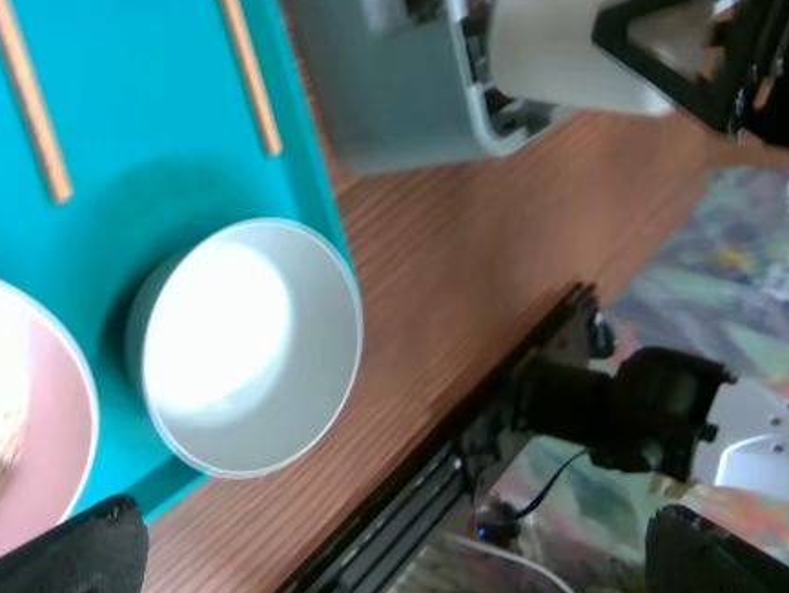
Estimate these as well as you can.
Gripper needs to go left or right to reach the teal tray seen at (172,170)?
Easy: left.
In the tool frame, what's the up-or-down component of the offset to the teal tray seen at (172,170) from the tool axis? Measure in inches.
About 0.5 inches up.
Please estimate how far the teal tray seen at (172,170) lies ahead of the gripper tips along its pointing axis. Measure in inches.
About 8.3 inches, forward only.
